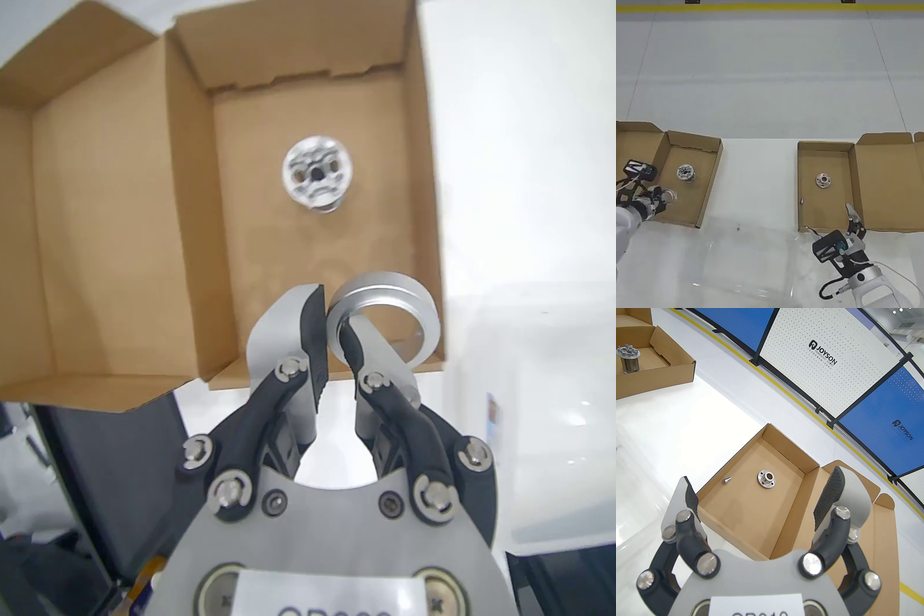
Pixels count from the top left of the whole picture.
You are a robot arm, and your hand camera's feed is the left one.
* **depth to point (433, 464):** 0.064 meters
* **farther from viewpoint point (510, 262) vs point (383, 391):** Point (510, 262)
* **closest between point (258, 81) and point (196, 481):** Point (196, 481)
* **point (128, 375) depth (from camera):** 0.281 meters
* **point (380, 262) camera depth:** 0.286 meters
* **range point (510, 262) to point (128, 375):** 0.405 meters
